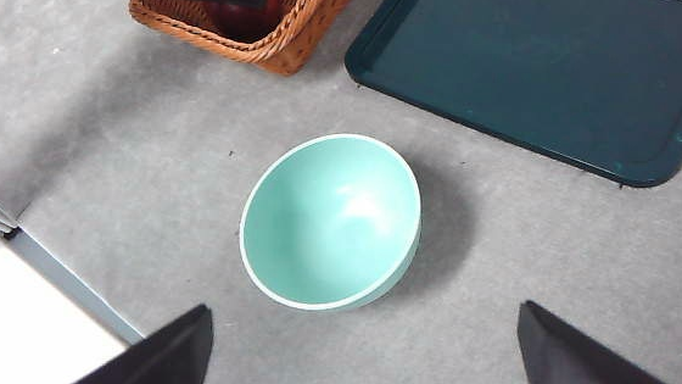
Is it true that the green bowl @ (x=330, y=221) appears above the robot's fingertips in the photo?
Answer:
Yes.
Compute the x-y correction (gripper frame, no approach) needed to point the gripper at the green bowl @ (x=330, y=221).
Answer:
To line the gripper up with the green bowl @ (x=330, y=221) in its own frame, it should move 2.5 centimetres to the left and 9.3 centimetres down.
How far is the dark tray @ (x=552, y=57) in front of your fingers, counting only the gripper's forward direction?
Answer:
Estimated 31.1 centimetres.
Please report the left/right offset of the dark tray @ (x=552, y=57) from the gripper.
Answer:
Roughly 13.8 centimetres to the right for the dark tray @ (x=552, y=57).
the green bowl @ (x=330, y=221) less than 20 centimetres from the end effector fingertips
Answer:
No.
